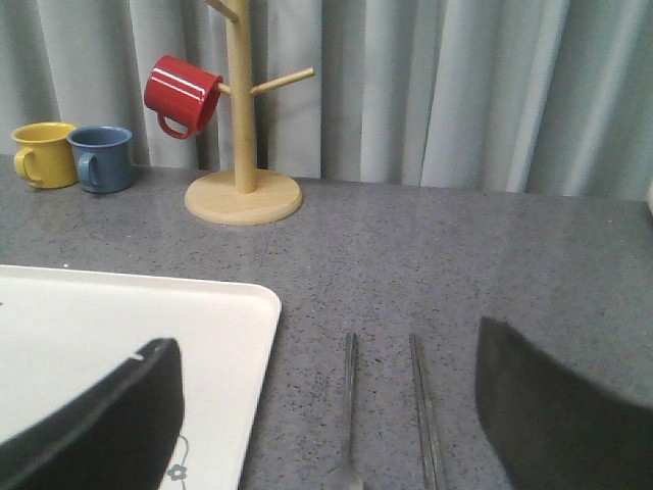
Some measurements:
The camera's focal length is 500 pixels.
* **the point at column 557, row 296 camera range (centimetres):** 49.7
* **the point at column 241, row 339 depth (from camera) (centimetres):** 42.3
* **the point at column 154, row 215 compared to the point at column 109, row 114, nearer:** point at column 154, row 215
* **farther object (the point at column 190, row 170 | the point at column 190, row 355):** point at column 190, row 170
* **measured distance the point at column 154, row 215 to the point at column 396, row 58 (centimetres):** 35.7
